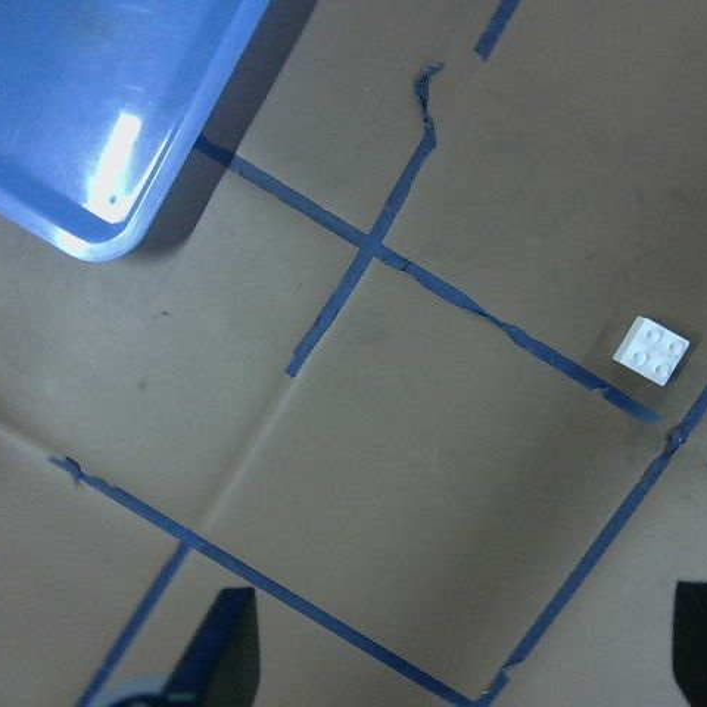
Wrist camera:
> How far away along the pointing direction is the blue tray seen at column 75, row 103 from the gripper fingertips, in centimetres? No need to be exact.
29
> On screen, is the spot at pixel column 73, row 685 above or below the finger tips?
Below.
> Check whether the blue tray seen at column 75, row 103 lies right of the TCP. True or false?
False.
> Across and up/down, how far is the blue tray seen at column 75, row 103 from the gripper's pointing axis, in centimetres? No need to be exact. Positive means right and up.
[-23, 19]
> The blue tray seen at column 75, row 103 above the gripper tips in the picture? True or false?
True.
